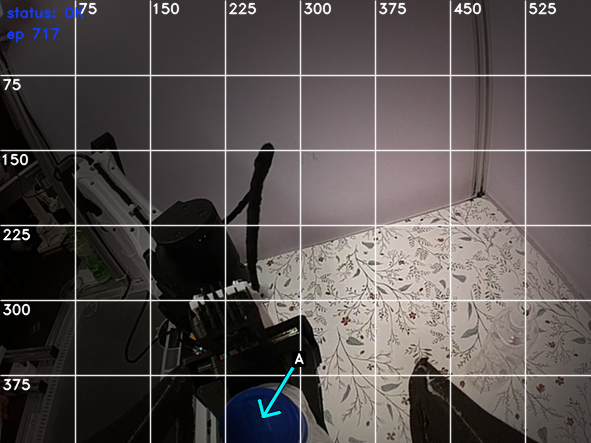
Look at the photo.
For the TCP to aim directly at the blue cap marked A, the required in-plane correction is 13mm to the left and 12mm down.
